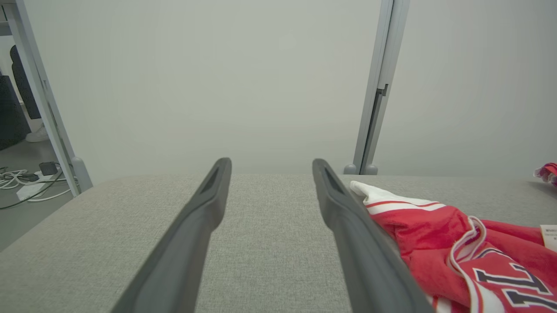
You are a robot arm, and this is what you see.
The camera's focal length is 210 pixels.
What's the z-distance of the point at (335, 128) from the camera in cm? It's 65.1 centimeters away.
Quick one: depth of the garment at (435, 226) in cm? Maybe 22.6 centimeters.
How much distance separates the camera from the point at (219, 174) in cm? About 8.9 centimeters.
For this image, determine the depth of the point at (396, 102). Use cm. Somewhere near 61.5 centimeters.
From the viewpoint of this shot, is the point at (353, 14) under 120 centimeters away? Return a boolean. True
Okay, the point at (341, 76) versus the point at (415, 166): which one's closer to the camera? That's the point at (341, 76).
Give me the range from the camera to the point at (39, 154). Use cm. Looks like 119.9 centimeters.
